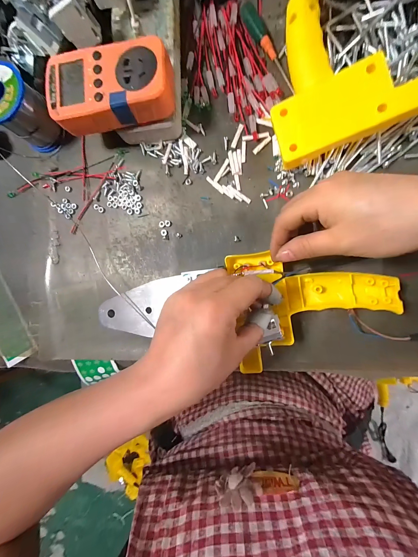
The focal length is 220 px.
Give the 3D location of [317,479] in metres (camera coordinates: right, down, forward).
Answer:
(0.085, 0.157, 0.177)

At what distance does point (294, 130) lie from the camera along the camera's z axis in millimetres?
219

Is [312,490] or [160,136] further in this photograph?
[160,136]

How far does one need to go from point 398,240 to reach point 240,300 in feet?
0.340

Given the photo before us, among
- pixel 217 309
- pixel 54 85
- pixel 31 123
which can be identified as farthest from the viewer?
pixel 31 123

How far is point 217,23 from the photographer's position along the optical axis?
25.2cm

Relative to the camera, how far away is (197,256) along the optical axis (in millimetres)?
268

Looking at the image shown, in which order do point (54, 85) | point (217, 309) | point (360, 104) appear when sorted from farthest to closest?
point (54, 85) → point (360, 104) → point (217, 309)

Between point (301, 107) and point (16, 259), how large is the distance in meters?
0.394

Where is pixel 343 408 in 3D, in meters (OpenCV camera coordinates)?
(0.213, 0.205, 0.355)

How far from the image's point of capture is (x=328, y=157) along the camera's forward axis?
0.237m

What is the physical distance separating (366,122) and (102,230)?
0.307m

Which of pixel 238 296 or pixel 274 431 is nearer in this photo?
pixel 238 296

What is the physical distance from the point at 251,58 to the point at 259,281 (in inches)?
10.73

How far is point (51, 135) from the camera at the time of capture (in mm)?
287

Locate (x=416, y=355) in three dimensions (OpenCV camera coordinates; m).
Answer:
(0.233, 0.086, 0.251)

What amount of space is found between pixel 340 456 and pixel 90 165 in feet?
1.441

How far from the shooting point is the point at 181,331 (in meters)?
0.154

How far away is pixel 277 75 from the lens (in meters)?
0.248

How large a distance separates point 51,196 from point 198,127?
0.706ft

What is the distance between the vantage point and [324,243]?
16.6 cm

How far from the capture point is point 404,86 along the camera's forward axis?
0.186m

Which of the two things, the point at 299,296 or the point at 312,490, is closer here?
the point at 312,490
